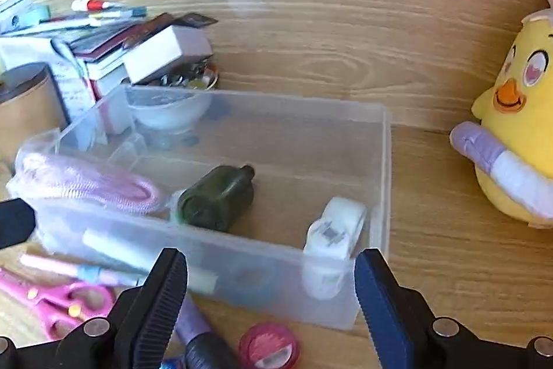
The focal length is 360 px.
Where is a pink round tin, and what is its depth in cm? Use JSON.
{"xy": [270, 351], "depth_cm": 18.6}
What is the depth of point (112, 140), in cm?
33.0
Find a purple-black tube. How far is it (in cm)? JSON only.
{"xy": [215, 365], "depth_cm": 16.7}
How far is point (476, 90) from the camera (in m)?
0.328
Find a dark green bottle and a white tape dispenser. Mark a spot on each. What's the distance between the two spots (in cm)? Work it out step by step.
Dark green bottle: at (217, 198), depth ≈ 24.1 cm
White tape dispenser: at (332, 233), depth ≈ 20.2 cm
Offset in the image plane ≈ 7.3 cm
Depth offset = 24.1 - 20.2 = 3.9 cm
Distance = sqrt(offset in the image plane^2 + depth offset^2) = sqrt(7.3^2 + 3.9^2) = 8.3 cm
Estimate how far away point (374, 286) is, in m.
0.093
